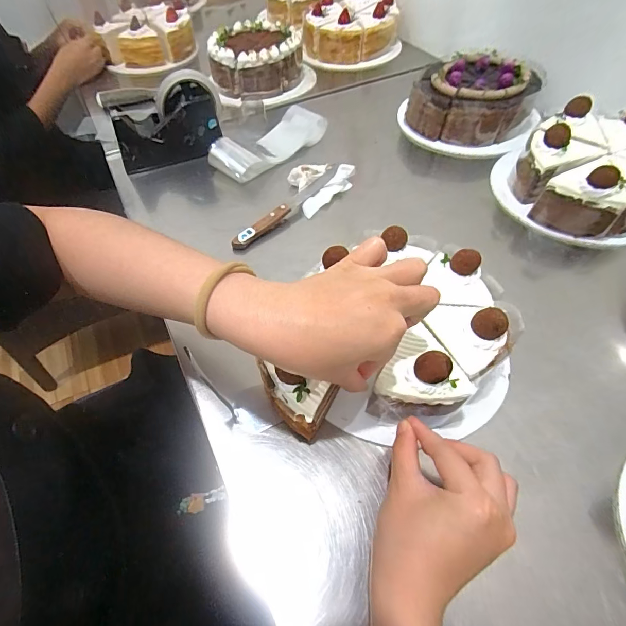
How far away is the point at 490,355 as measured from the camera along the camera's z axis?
0.317 m

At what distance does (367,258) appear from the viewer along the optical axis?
0.872 ft

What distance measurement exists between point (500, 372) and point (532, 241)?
25.3 centimetres

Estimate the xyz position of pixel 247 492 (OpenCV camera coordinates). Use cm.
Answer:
(-5.8, 16.1, 29.9)

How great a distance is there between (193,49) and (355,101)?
0.388m

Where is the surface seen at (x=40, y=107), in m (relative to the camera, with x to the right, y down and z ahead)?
(-0.532, -0.393, 0.694)

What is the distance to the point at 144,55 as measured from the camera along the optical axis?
772 millimetres

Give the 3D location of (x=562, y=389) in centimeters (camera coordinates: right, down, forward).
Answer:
(22.8, 7.6, 36.3)

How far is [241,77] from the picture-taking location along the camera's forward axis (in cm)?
66.7

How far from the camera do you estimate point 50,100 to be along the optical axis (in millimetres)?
694

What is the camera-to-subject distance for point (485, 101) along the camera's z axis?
0.572 m

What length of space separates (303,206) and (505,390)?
0.326 m

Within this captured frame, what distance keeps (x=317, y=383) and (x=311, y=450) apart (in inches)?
2.76

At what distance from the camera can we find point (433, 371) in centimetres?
28.5

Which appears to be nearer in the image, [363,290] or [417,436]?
[363,290]

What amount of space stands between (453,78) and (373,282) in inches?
19.51

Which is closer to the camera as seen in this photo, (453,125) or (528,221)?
(528,221)

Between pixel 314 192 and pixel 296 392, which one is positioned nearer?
pixel 296 392

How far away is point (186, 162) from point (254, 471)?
472 mm

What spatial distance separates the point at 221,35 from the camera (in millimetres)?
700

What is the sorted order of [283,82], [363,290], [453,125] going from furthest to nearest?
[283,82]
[453,125]
[363,290]

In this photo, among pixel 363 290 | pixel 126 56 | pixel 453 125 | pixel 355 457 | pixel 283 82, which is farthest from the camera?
pixel 126 56

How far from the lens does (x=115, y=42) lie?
74.9 cm
